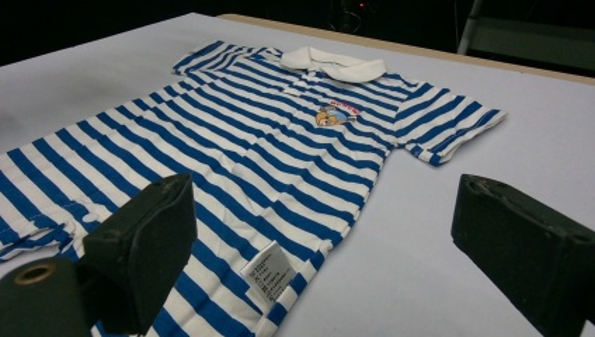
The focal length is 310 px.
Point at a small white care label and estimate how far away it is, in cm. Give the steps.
Position in the image: (267, 273)
Endpoints: (248, 296), (286, 258)
Span in the image = sqrt((286 - 248)^2 + (296 - 258)^2) = 54 px
Real span ≈ 2.7 cm
Depth = focal length * real span / span in the image = 310 * 2.7 / 54 = 15.5 cm
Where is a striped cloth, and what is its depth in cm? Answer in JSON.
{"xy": [284, 135], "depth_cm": 27.7}
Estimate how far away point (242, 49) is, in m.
0.451
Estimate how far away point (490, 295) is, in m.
0.161
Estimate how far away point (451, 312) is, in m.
0.155
